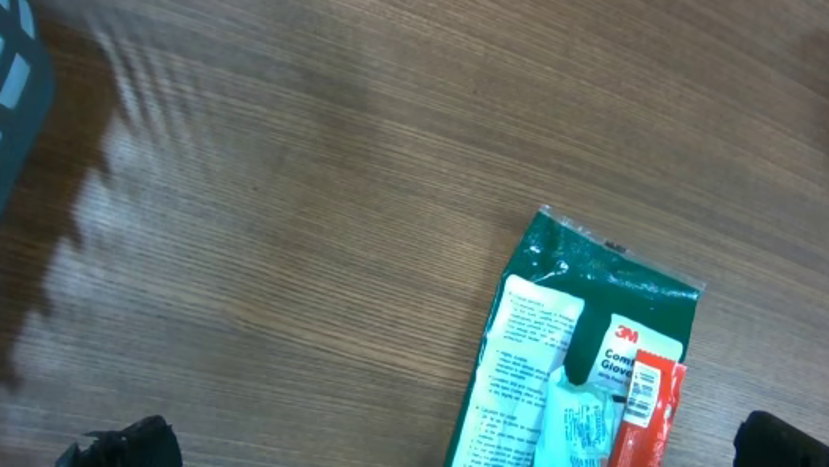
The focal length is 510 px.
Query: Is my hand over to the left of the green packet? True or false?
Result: true
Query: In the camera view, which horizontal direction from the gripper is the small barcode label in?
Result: right
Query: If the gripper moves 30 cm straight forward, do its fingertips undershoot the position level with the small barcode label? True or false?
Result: false
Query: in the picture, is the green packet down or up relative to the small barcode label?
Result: up
